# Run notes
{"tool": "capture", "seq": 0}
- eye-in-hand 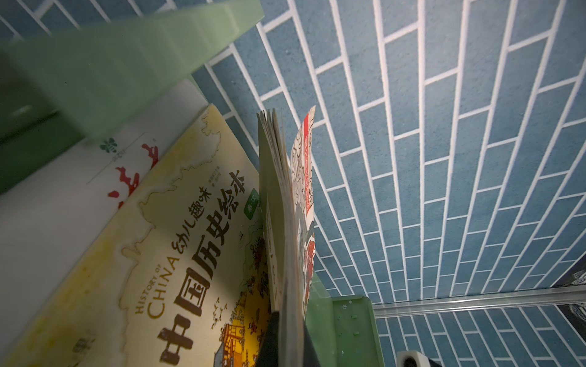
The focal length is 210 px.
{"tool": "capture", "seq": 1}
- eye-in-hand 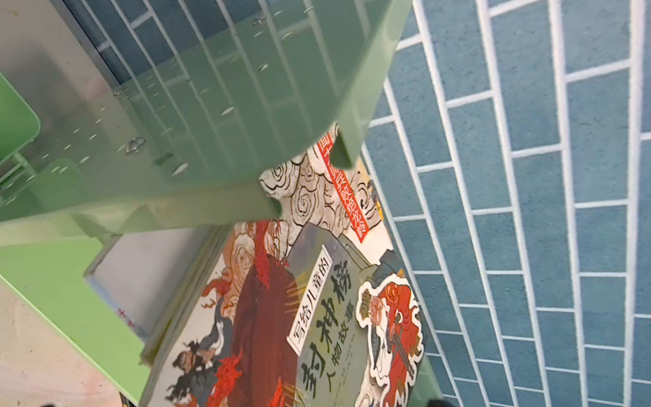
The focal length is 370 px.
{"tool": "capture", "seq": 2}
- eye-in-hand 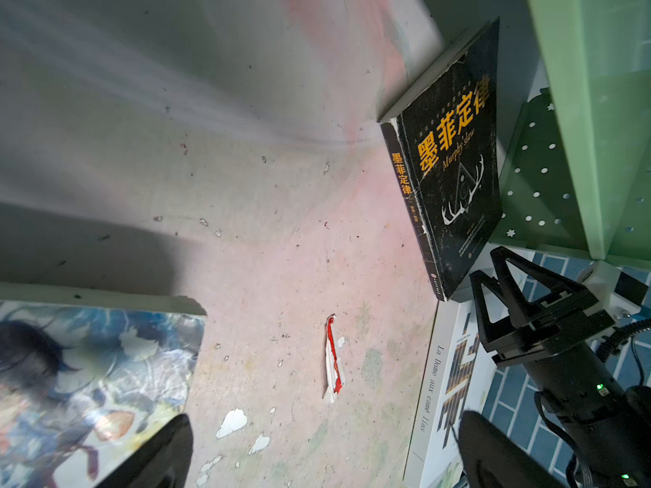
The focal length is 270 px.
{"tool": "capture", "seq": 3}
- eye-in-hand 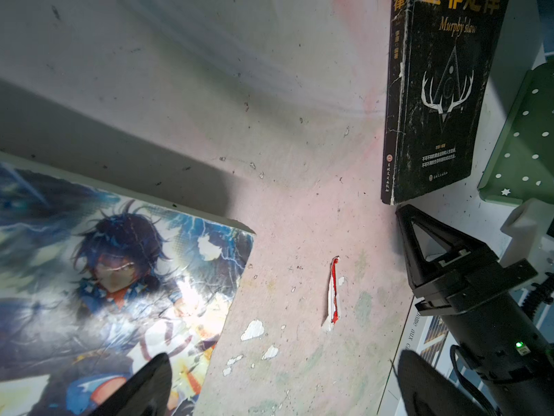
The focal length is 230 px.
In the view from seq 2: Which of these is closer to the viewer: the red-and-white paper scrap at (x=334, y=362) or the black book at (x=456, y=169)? The red-and-white paper scrap.
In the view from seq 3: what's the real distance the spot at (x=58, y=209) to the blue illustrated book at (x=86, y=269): 25 millimeters.
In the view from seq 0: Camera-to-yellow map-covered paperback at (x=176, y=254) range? 118 millimeters.
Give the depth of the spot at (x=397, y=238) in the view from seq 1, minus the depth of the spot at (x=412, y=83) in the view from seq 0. 217 millimeters.
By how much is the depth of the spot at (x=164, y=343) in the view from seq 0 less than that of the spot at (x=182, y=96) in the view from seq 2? 34 millimeters.
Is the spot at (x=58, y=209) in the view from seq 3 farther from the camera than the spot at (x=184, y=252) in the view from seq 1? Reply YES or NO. NO.
